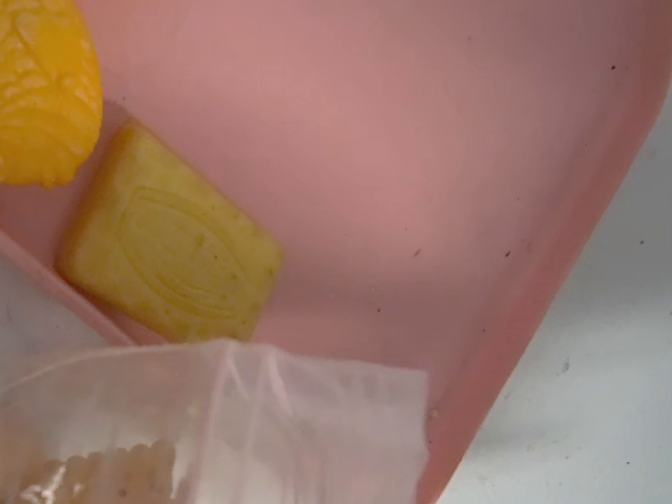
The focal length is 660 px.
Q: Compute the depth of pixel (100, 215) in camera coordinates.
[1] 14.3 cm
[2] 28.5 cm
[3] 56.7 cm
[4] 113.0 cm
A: [1] 14.3 cm
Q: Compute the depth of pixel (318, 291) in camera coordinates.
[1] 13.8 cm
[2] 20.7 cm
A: [2] 20.7 cm
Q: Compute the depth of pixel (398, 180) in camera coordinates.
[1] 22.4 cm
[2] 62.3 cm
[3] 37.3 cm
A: [1] 22.4 cm
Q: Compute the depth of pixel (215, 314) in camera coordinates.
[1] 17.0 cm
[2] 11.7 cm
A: [1] 17.0 cm
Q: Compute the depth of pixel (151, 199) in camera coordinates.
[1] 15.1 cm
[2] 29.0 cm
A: [1] 15.1 cm
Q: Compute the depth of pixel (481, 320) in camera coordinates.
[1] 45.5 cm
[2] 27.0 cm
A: [2] 27.0 cm
